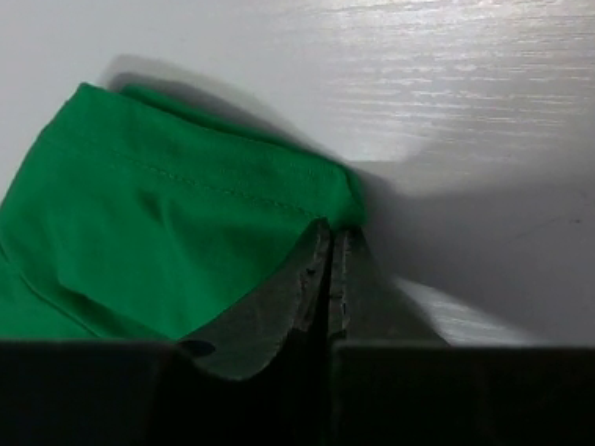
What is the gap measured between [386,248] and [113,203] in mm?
96

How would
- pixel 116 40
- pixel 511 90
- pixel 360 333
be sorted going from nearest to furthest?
1. pixel 360 333
2. pixel 511 90
3. pixel 116 40

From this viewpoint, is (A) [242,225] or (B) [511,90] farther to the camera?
(A) [242,225]

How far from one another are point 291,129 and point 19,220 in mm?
132

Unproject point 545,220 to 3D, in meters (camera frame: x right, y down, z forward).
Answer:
(0.049, 0.000, 0.117)

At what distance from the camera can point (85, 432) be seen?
0.033m

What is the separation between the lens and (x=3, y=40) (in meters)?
0.217

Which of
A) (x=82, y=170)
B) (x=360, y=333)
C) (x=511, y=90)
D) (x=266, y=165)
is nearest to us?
(x=360, y=333)

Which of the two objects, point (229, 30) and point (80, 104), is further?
point (80, 104)

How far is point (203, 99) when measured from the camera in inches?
6.51

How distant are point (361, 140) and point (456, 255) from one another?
3.3 cm

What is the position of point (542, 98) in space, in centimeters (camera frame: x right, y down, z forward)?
(4.4, -2.2, 10.7)

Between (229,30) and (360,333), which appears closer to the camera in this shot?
(360,333)

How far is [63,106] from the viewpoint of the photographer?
19.7 centimetres

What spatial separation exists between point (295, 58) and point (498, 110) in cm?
4.9

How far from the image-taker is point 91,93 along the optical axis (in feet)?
0.607

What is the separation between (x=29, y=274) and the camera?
0.245 metres

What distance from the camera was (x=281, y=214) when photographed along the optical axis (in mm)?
159

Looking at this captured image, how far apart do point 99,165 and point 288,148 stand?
7.5cm

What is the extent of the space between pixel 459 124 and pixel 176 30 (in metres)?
0.081

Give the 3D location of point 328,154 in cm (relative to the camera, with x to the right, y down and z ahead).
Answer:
(0.8, -1.6, 14.5)

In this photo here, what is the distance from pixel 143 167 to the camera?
0.606 ft

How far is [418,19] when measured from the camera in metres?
0.116
